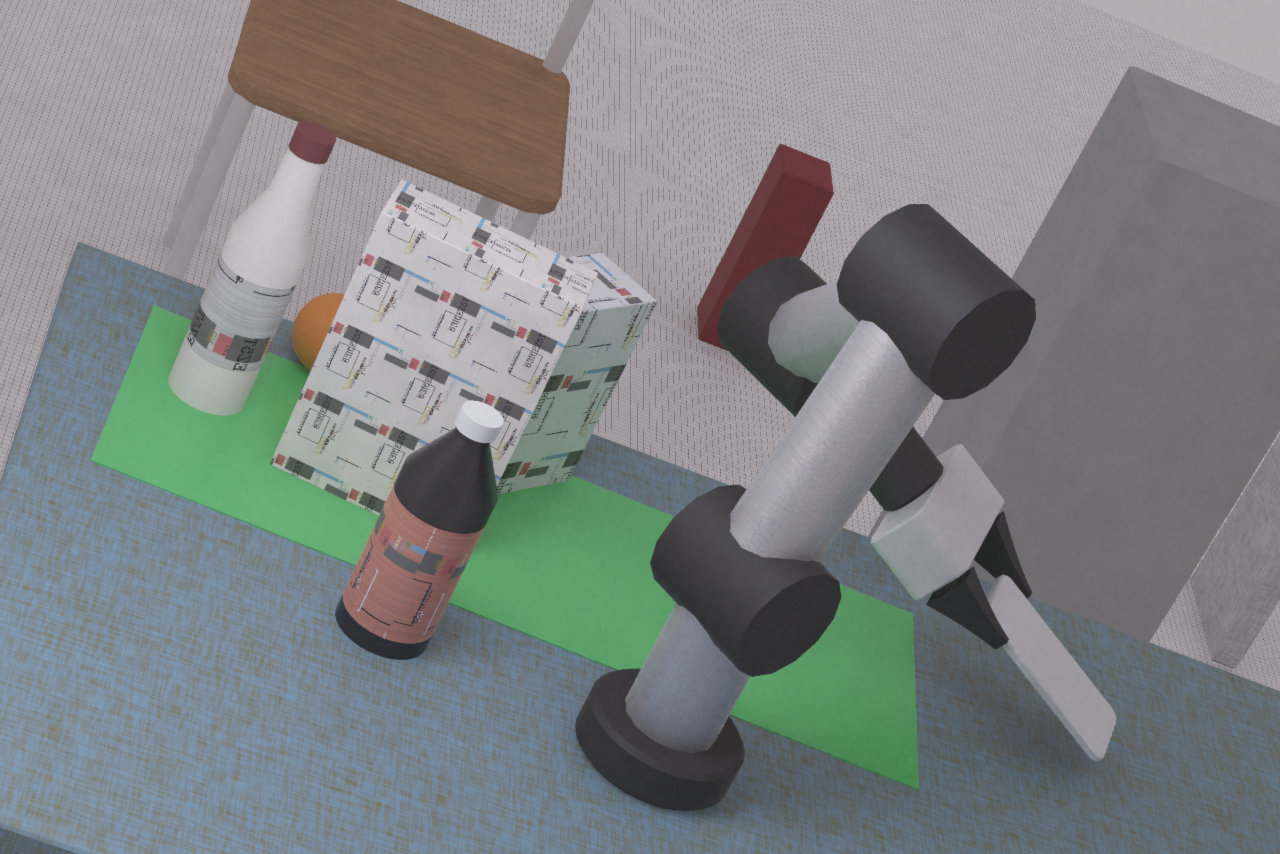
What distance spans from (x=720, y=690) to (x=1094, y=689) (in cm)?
43.3

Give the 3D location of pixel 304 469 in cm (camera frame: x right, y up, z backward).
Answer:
(-24.5, -3.1, -241.0)

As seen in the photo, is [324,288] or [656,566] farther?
[324,288]

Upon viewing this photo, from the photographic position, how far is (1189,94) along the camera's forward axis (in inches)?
148.61

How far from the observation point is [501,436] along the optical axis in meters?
2.372

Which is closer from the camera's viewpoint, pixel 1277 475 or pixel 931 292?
pixel 931 292

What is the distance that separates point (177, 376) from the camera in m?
2.437

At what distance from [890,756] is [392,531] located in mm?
442

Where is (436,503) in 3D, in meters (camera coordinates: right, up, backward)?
(-0.136, -0.051, -2.212)

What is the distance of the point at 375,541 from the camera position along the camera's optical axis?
225.0 centimetres

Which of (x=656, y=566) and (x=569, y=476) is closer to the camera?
(x=656, y=566)

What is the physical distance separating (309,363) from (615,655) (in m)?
0.344

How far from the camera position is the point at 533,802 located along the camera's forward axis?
86.83 inches

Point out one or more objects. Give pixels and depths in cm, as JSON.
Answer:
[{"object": "box", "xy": [429, 345], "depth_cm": 235.0}]

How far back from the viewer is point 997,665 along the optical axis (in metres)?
2.621

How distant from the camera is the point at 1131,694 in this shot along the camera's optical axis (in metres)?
2.673

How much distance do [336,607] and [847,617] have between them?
0.469 meters

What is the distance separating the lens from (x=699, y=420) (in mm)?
4812
